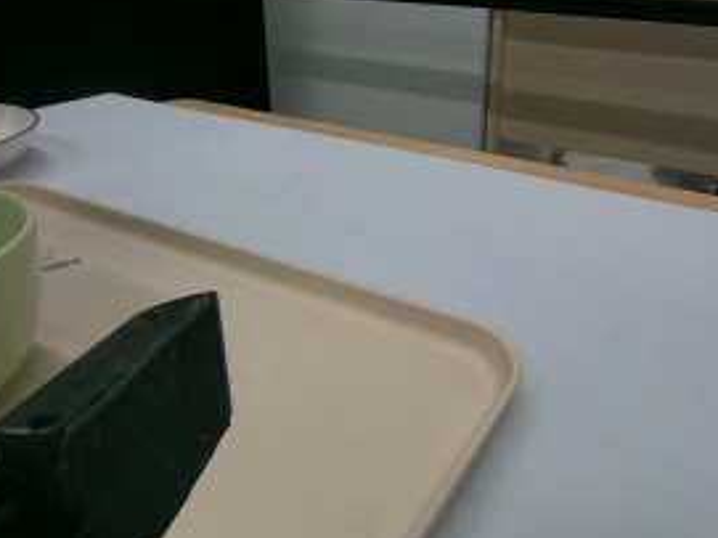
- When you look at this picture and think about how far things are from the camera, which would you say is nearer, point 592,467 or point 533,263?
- point 592,467
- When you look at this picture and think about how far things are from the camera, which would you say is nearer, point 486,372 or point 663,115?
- point 486,372
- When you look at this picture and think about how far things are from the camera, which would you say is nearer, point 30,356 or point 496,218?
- point 30,356
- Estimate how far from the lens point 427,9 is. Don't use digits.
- one thousand four hundred twenty-two millimetres
